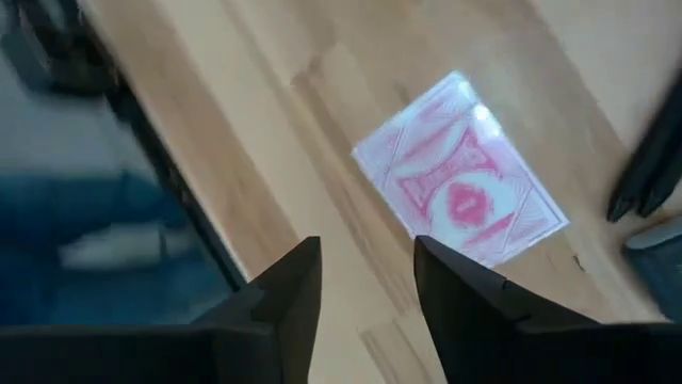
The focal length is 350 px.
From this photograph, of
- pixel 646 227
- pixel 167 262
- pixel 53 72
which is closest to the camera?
pixel 646 227

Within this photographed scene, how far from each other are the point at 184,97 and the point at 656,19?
0.260m

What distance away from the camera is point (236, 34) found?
0.215 meters

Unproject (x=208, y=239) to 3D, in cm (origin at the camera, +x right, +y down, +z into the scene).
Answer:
(-9.1, 3.2, 24.3)

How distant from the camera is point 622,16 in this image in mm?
159

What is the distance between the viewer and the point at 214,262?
24.4 centimetres

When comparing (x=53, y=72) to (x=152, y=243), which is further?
(x=152, y=243)

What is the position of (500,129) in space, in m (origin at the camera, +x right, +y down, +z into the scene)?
(0.076, -0.030, 0.163)

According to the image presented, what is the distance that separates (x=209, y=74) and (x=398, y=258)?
0.550ft

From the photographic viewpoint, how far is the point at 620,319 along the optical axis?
6.98 inches

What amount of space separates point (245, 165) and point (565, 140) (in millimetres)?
183

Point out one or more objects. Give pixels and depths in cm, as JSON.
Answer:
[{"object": "pink playing-card box", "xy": [460, 170], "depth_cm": 17.1}]

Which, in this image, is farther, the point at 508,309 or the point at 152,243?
the point at 152,243

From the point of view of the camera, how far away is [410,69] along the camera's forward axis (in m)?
0.189

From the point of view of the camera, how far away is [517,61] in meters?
0.174

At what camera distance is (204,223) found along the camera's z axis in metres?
0.243

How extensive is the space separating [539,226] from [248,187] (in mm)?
169

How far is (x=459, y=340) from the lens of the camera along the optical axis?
7.6cm
